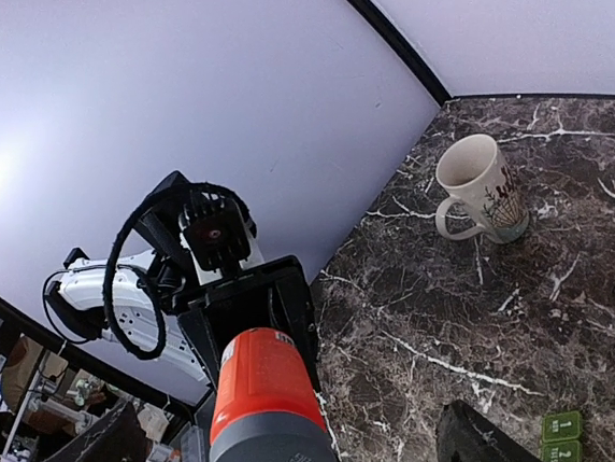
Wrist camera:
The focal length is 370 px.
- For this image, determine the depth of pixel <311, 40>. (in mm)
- 731 millimeters.
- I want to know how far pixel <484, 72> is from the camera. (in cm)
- 68.3 centimeters.
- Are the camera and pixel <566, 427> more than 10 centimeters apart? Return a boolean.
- True
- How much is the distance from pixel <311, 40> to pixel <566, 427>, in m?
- 0.799 meters.
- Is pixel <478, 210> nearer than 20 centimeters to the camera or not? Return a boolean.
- False
